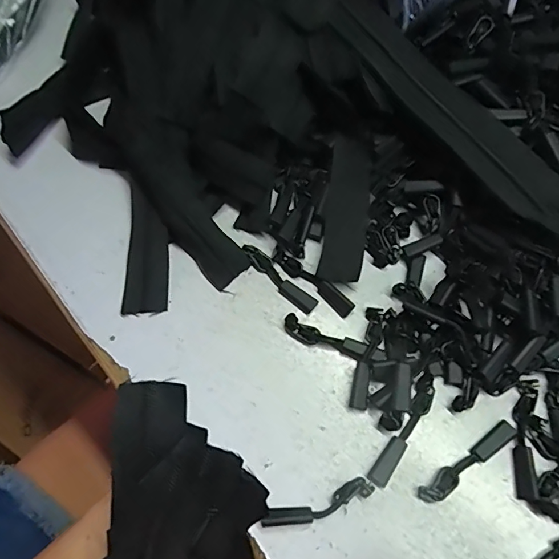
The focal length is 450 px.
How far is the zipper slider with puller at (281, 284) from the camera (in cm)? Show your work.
Endpoints: (242, 247), (313, 310)
Actual span ≈ 5.6 cm
Apparent span = √((313 − 242)² + (310 − 247)²) = 95 px
Distance = focal length × actual span / apparent span = 450 × 5.6 / 95 = 26.5 cm
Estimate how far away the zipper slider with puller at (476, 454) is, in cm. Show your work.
Endpoints: (422, 500), (511, 425)
Actual span ≈ 5.7 cm
Apparent span = √((511 − 422)² + (500 − 425)²) = 116 px
Distance = focal length × actual span / apparent span = 450 × 5.7 / 116 = 22.1 cm
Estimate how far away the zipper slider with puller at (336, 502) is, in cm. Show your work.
Endpoints: (261, 526), (373, 486)
Actual span ≈ 5.6 cm
Apparent span = √((373 − 261)² + (526 − 486)²) = 119 px
Distance = focal length × actual span / apparent span = 450 × 5.6 / 119 = 21.2 cm
